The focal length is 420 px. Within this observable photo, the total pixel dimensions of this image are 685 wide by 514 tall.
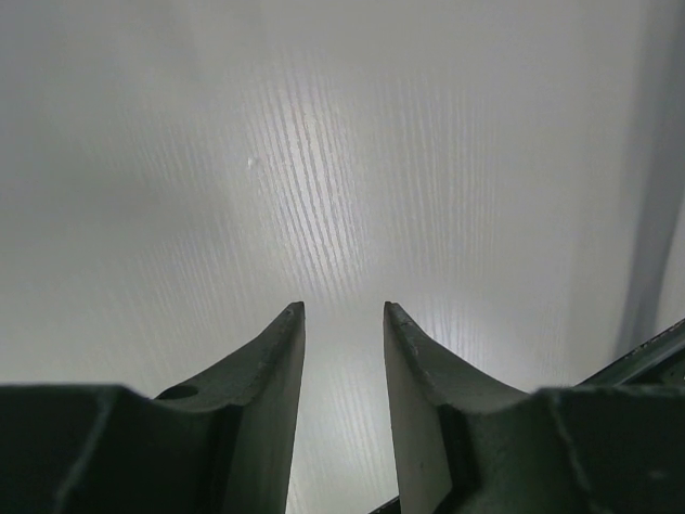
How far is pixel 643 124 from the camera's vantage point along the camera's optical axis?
0.318m

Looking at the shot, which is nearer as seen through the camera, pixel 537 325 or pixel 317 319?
pixel 317 319

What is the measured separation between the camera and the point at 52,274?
17.5cm

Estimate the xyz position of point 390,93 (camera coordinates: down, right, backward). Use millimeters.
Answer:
(-83, 25, -216)

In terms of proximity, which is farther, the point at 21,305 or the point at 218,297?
the point at 218,297

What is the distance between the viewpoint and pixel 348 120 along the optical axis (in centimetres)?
21.1

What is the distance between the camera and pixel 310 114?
201 mm

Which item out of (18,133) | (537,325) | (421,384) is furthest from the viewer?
(537,325)

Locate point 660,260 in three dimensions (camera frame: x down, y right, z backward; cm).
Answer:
(0.4, 31.2, -40.6)

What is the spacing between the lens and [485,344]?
0.325 metres

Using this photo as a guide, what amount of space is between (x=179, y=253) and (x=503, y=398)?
164mm

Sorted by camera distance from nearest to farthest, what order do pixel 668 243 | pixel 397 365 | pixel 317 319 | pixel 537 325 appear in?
pixel 397 365
pixel 317 319
pixel 537 325
pixel 668 243

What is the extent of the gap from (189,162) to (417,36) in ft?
0.421

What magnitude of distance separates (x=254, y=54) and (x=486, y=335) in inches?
9.89

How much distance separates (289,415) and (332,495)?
23.0 centimetres

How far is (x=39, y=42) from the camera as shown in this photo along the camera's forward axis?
5.86 inches

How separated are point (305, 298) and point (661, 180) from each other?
0.332 meters

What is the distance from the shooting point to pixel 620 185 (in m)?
0.333

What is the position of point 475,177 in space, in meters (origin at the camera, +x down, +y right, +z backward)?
(-0.049, 0.082, -0.261)

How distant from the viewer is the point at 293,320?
0.405 feet

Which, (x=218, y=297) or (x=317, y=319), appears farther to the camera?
(x=317, y=319)

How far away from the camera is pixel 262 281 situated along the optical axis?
220 millimetres

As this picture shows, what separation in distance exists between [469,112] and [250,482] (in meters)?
0.227
